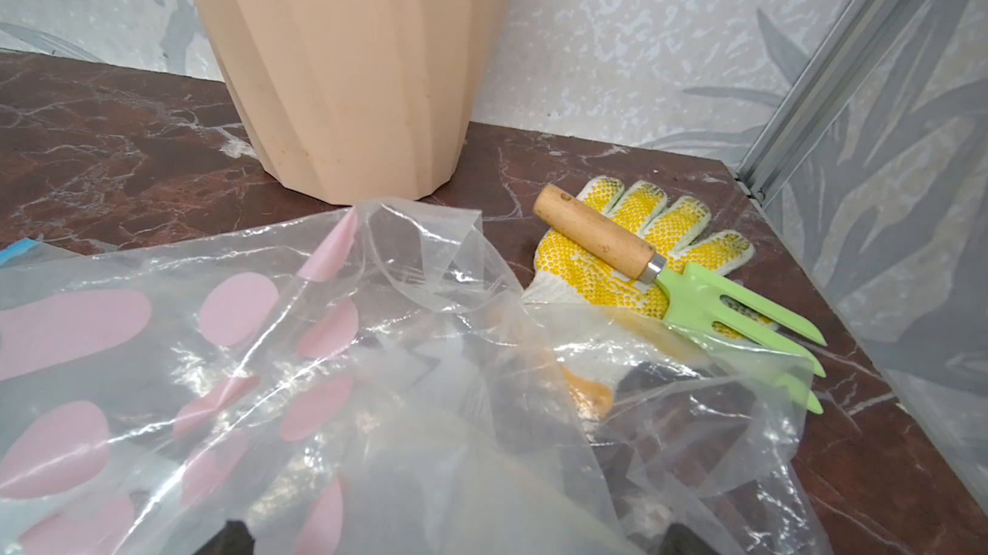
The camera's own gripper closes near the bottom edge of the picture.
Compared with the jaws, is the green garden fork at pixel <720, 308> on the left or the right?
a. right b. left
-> a.
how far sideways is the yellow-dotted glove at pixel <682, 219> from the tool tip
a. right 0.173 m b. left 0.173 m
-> a.
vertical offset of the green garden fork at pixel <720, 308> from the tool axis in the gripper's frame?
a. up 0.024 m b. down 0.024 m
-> b.
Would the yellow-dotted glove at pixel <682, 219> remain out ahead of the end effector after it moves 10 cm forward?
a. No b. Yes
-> b.
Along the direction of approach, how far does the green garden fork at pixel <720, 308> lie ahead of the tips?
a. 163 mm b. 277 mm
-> a.
